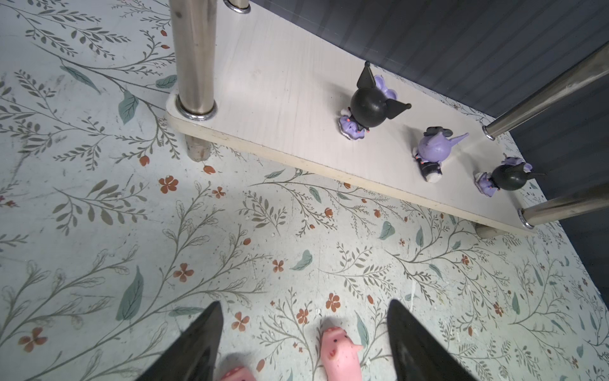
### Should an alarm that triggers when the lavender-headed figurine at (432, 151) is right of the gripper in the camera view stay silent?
no

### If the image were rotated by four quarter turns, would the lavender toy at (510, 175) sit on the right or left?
right

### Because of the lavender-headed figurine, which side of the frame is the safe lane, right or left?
left

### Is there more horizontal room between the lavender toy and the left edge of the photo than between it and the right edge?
yes

